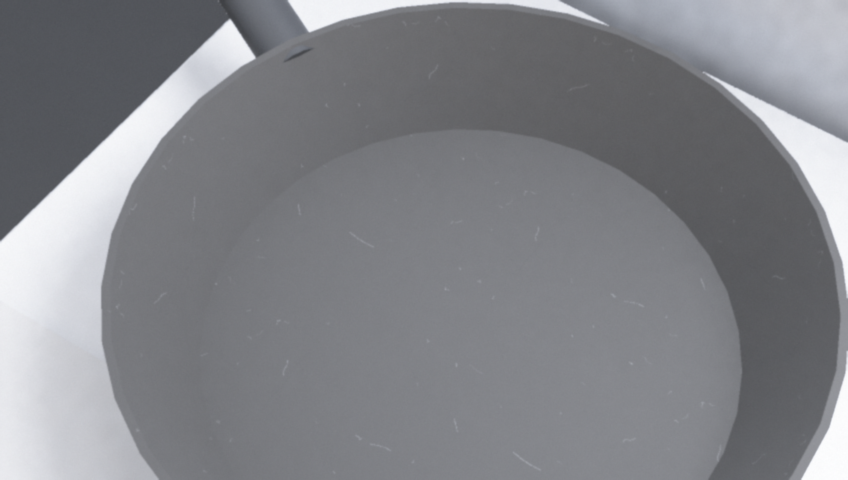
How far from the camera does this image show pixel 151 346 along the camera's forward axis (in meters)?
0.502

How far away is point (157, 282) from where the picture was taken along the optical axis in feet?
1.696

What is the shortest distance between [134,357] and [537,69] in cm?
18.6

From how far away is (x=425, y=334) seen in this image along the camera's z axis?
1.747 feet

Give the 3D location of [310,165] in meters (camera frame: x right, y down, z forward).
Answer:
(-0.042, -0.028, 0.571)

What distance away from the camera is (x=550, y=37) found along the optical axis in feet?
1.855

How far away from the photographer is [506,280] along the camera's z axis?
1.790 ft

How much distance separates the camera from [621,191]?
1.864 ft

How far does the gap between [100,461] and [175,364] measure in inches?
1.58

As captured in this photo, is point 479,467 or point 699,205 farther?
point 699,205

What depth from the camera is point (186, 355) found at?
0.519m

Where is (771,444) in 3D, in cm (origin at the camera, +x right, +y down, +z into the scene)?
(10.9, 6.4, 48.4)

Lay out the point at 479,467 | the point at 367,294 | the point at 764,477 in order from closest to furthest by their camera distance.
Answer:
the point at 764,477, the point at 479,467, the point at 367,294

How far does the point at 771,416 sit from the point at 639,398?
0.150 feet

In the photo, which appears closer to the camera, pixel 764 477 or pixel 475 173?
pixel 764 477

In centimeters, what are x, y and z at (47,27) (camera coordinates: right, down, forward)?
(-39.8, -22.5, 163.1)

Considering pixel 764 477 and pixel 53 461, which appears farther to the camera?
pixel 53 461

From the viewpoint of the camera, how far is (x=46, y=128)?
1.553m

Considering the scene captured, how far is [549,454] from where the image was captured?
0.507m

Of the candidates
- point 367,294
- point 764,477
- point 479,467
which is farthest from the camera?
point 367,294

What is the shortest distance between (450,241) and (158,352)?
0.115 metres

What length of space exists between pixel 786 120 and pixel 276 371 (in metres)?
0.222
